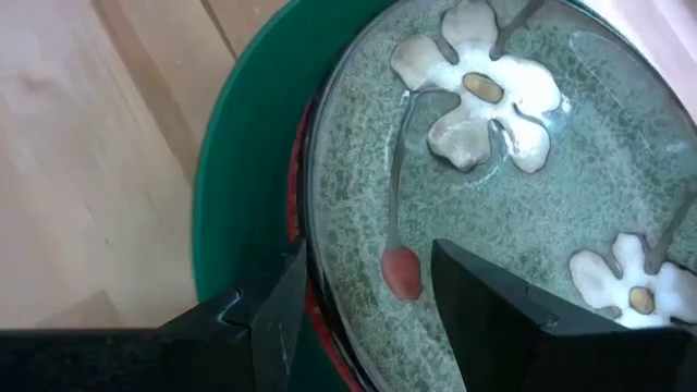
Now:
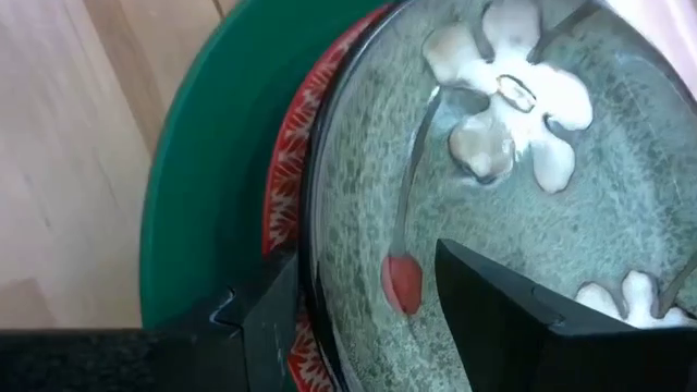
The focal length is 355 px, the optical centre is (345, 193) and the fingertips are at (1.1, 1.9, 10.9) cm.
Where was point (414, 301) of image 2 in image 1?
[415, 287]
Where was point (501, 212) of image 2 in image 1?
[486, 197]
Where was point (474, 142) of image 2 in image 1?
[450, 137]
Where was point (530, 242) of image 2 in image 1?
[518, 220]
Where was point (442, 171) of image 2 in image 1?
[425, 167]
